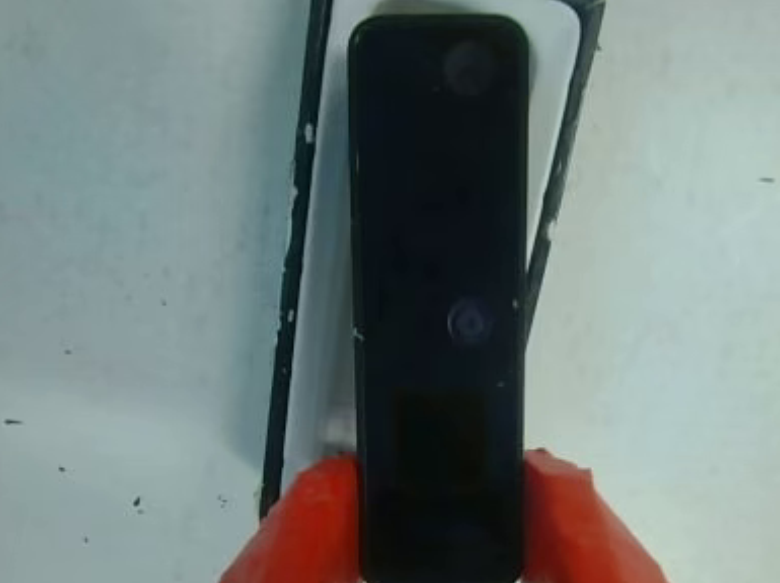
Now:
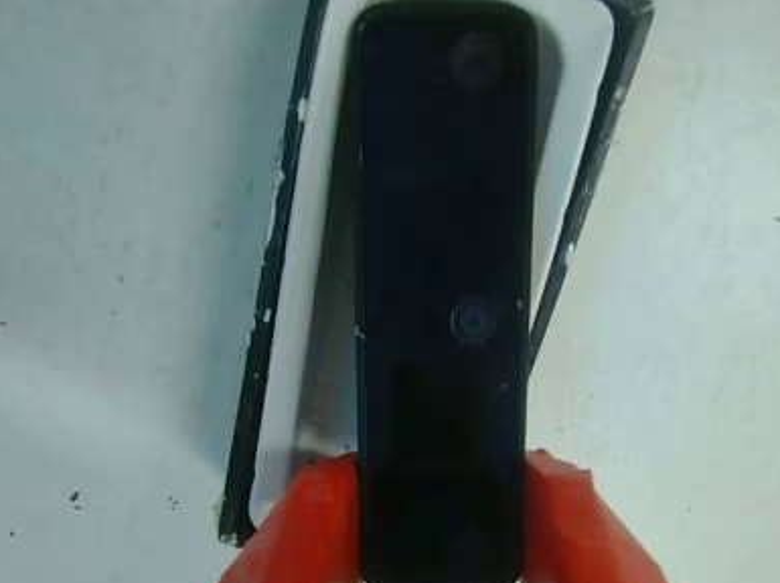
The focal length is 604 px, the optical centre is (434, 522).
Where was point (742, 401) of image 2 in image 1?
[751, 359]
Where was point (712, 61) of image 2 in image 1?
[678, 41]
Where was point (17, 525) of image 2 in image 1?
[88, 532]
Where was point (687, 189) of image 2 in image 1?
[669, 161]
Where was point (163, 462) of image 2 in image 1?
[210, 465]
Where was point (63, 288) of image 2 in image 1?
[115, 315]
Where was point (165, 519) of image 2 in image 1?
[215, 517]
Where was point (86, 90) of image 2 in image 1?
[122, 141]
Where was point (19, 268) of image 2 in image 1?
[77, 301]
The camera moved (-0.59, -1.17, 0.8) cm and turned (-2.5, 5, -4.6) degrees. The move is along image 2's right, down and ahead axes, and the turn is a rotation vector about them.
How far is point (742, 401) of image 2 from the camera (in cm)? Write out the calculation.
Same point in image 1: (751, 359)
Lens distortion: small
Corrected for the turn = (751, 359) rotated by (2.5, -5, 4.6) degrees = (702, 361)
Shift in x = 702 − 742 = -40 px
Pixels from centre = 702 − 434 = 268 px
Depth = (focal length × move right − pixels from centre × move ahead) / shift = (604 × (-0.59) − 268 × 0.8) / (-40) = (-356.36 − 214.4) / (-40) = -570.76 / (-40) = 14.3 cm
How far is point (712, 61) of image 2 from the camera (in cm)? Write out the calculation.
Same point in image 1: (678, 41)
Lens distortion: small
Corrected for the turn = (678, 41) rotated by (2.5, -5, 4.6) degrees = (664, 33)
Shift in x = 664 − 712 = -48 px
Pixels from centre = 664 − 434 = 230 px
Depth = (focal length × move right − pixels from centre × move ahead) / shift = (604 × (-0.59) − 230 × 0.8) / (-48) = (-356.36 − 184) / (-48) = -540.36 / (-48) = 11.3 cm
